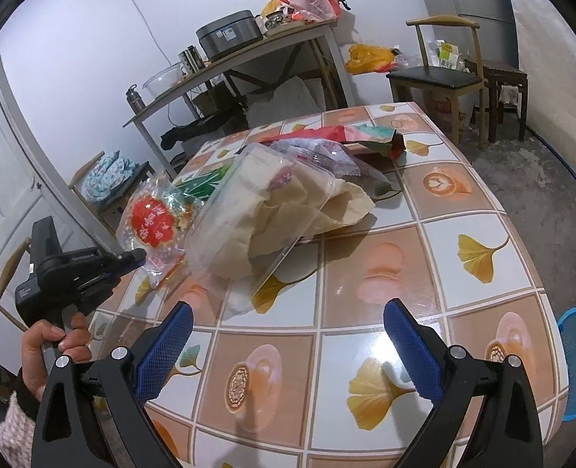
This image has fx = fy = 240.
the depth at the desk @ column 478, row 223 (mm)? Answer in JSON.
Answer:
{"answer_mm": 173}
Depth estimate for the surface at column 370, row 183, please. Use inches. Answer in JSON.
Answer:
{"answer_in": 10.6}
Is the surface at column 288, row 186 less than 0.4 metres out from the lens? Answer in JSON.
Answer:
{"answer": true}
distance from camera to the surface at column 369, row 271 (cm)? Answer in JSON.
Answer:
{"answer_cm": 19.2}
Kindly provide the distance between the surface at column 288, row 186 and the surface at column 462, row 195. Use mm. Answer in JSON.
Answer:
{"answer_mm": 187}
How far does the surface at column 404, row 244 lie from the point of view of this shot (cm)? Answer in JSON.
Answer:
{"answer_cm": 19.6}
